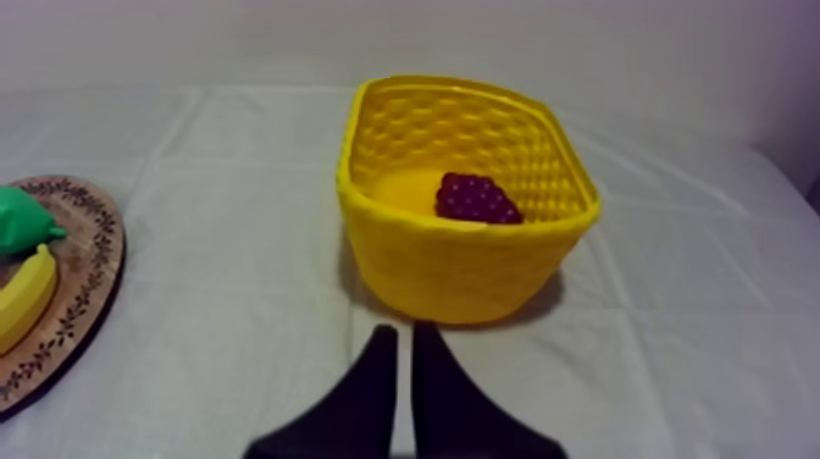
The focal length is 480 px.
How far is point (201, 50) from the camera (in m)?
0.58
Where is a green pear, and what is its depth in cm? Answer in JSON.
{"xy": [23, 217], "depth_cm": 31.0}
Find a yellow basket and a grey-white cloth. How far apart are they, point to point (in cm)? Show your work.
Yellow basket: pixel (464, 263), depth ~ 28.2 cm
Grey-white cloth: pixel (683, 355), depth ~ 34.2 cm
Offset in the image plane ~ 21.0 cm
Depth offset = 34.2 - 28.2 = 6.0 cm
Straight-line distance = sqrt(offset in the image plane**2 + depth offset**2) = sqrt(21.0**2 + 6.0**2) = 21.8 cm
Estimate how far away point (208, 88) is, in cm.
59.1
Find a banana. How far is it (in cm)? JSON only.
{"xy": [26, 299], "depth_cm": 26.7}
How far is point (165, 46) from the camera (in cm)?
57.0
